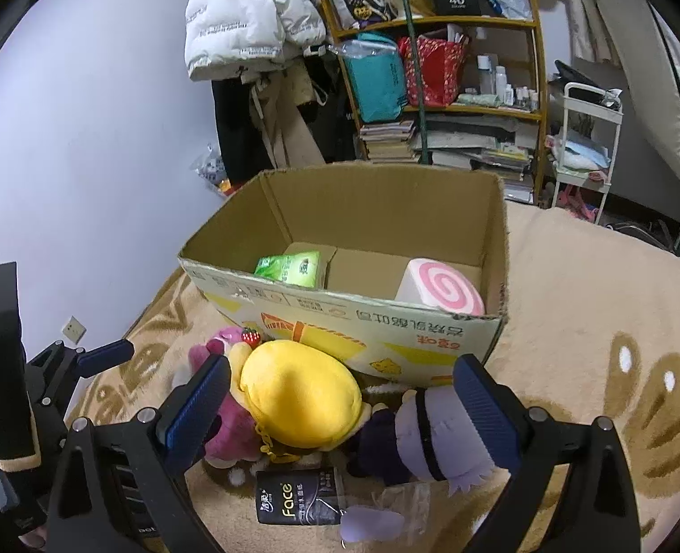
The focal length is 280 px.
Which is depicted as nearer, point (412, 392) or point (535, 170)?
point (412, 392)

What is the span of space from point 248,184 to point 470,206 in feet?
0.736

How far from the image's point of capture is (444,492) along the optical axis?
0.141 meters

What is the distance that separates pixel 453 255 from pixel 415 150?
806 mm

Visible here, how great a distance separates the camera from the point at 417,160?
3.071ft

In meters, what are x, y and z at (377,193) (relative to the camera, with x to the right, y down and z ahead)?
(0.035, -0.079, 0.255)

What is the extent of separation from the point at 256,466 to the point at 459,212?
288 millimetres

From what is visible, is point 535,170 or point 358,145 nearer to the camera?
point 535,170

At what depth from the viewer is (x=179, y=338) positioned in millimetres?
313

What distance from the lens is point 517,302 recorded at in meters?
0.230

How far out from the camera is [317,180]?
271mm

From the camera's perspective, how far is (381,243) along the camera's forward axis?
29.9 cm

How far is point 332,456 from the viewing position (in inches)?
7.22

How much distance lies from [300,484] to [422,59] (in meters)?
1.010

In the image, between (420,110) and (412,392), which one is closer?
(412,392)

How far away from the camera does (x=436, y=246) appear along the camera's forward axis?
0.888ft

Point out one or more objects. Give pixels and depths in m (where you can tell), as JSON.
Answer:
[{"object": "yellow plush pouch", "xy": [303, 397], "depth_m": 0.168}, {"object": "white cart", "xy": [585, 151]}, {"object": "green tissue pack", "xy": [289, 267], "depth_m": 0.276}, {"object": "cluttered shelf", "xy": [437, 93], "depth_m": 0.721}, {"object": "pink plush bear", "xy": [227, 433], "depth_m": 0.158}, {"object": "pink swirl cushion", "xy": [441, 289], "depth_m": 0.185}]

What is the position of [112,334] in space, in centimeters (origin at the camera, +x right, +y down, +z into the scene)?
(-97.0, 24.6, 86.2)
